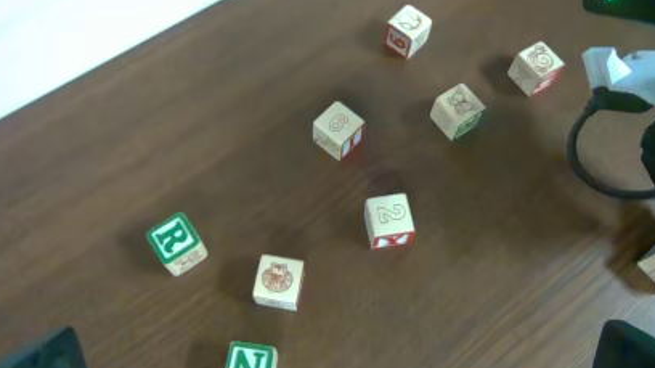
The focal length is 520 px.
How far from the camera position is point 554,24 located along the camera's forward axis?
1.663 feet

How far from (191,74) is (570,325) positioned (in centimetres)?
37.7

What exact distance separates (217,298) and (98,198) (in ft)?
0.42

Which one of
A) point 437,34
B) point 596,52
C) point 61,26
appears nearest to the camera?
point 596,52

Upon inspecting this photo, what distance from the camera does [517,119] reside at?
458mm

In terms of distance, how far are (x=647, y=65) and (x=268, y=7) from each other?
335 mm

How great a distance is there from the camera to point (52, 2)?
1.320 feet

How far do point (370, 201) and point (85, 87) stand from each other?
0.28m

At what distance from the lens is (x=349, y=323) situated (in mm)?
383

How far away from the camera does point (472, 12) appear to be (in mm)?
511

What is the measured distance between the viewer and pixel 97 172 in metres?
0.43

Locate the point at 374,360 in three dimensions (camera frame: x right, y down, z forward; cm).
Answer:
(3.4, 12.5, 37.2)

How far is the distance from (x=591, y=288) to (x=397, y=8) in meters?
0.31

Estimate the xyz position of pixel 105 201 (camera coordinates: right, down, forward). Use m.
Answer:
(-0.177, 0.014, 0.421)

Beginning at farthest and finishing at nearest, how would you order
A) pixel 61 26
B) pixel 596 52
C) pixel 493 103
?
pixel 493 103 > pixel 61 26 > pixel 596 52

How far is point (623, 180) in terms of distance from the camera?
0.43 metres

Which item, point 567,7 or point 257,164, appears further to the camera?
point 567,7

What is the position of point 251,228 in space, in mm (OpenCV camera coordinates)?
(-59, 35, 413)

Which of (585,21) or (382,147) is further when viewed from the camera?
(585,21)

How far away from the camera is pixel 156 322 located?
15.05 inches

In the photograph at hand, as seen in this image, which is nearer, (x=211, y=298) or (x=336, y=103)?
(x=211, y=298)

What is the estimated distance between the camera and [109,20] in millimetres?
448

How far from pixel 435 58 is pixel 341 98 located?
0.333 feet
